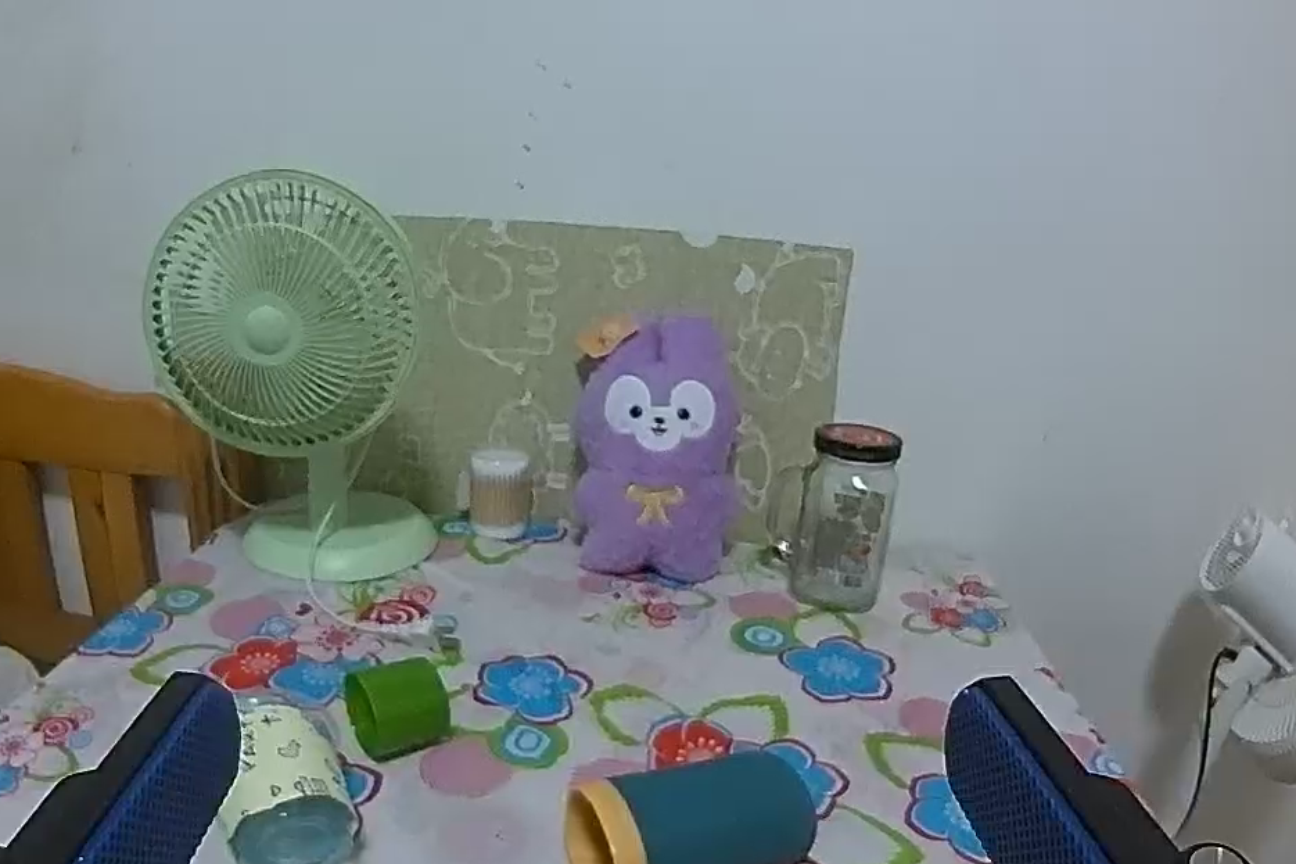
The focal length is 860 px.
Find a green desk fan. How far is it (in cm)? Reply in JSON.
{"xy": [277, 294], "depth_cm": 56.7}
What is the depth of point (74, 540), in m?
0.86
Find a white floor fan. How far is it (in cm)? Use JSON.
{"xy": [1293, 681], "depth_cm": 59.8}
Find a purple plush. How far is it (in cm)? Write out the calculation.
Pixel: (654, 419)
Endpoints: (657, 316), (657, 570)
Size in the image = 570 − 316 = 254 px
True size ≈ 22.1 cm
Depth = focal length × true size ÷ size in the image = 860 × 22.1 ÷ 254 = 74.8 cm
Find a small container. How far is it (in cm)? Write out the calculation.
Pixel: (832, 544)
Endpoints: (818, 605), (844, 423)
Size in the image = √((844 − 818)² + (605 − 423)²) = 184 px
True size ≈ 14.9 cm
Depth = focal length × true size ÷ size in the image = 860 × 14.9 ÷ 184 = 69.6 cm
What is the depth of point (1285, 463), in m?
0.74
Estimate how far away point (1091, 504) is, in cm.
77.6
